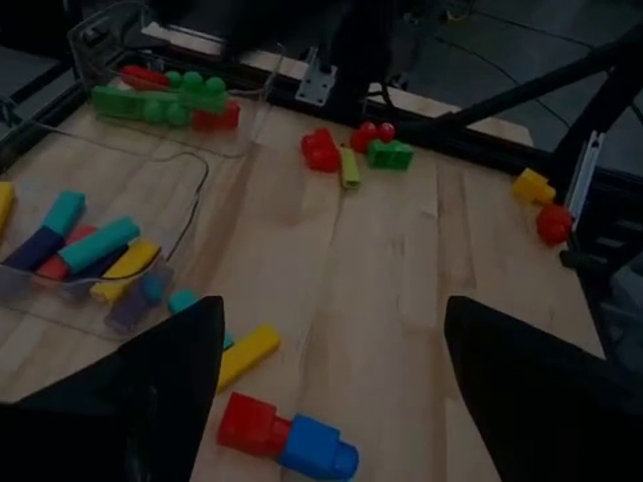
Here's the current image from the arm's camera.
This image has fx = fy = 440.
If someone behind the camera can't find the chunky green block located at (121, 232), should I say check to the right or left of the red block located at (252, 429)? left
Between the red block located at (252, 429) and the chunky green block located at (121, 232), which has the larger pixel column number, counting from the image's left edge: the red block located at (252, 429) or the chunky green block located at (121, 232)? the red block
